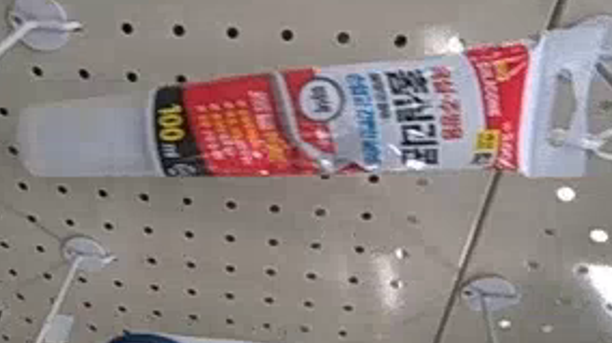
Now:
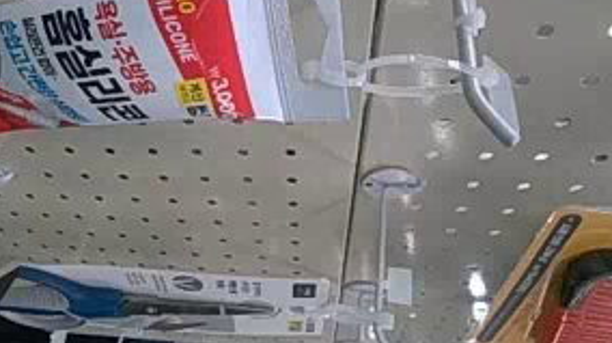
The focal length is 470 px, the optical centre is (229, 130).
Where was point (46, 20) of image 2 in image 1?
[390, 76]
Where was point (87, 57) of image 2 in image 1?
[419, 105]
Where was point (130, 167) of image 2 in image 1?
[242, 258]
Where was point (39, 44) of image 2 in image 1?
[382, 92]
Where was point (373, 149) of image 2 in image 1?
[480, 255]
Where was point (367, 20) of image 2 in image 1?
hidden
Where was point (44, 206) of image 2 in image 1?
[128, 297]
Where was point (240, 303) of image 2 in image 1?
out of view
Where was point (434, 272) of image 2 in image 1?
out of view
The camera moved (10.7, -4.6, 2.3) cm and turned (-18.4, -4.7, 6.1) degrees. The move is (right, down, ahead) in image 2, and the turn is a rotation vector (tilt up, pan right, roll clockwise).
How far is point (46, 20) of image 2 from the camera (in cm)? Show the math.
Match in image 1: (390, 76)
Lens distortion: small
Without the rotation = (390, 76) rotated by (18.4, 4.7, -6.1) degrees = (438, -116)
Shift in x = 438 - 46 = 392 px
Pixels from centre = 438 - 229 = 209 px
Depth = (focal length * move right - pixels from centre * move ahead) / shift = (470 * 10.7 - 209 * 2.3) / 392 = (5029 - 480.7) / 392 = 4548.3 / 392 = 11.6 cm
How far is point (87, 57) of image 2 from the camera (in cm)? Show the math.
Match in image 1: (419, 105)
Lens distortion: small
Without the rotation = (419, 105) rotated by (18.4, 4.7, -6.1) degrees = (471, -85)
Shift in x = 471 - 87 = 384 px
Pixels from centre = 471 - 229 = 242 px
Depth = (focal length * move right - pixels from centre * move ahead) / shift = (470 * 10.7 - 242 * 2.3) / 384 = (5029 - 556.6) / 384 = 4472.4 / 384 = 11.6 cm
